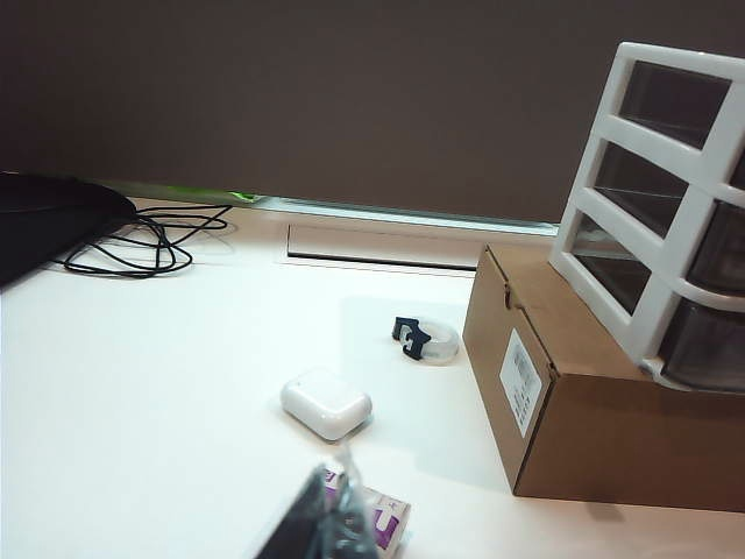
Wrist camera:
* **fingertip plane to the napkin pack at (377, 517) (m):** 0.100
